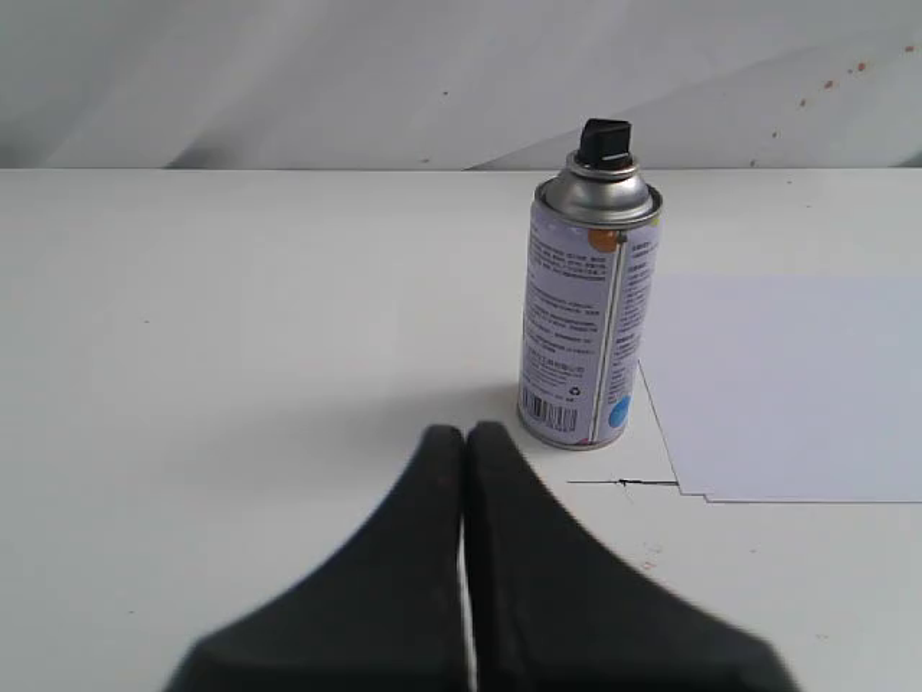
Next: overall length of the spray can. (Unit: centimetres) 16.5
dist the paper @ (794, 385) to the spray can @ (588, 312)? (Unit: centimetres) 17.2
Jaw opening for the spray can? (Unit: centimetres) 5.7
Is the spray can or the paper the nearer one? spray can
